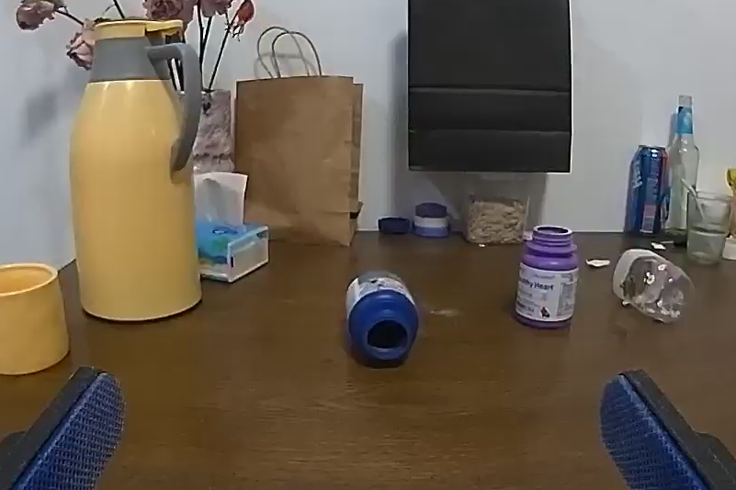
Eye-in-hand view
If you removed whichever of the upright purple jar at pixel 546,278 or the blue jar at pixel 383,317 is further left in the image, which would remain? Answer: The upright purple jar.
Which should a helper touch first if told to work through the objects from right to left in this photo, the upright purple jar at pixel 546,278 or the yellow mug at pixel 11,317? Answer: The upright purple jar.
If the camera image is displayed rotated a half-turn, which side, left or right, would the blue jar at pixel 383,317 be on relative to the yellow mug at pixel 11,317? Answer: Left.
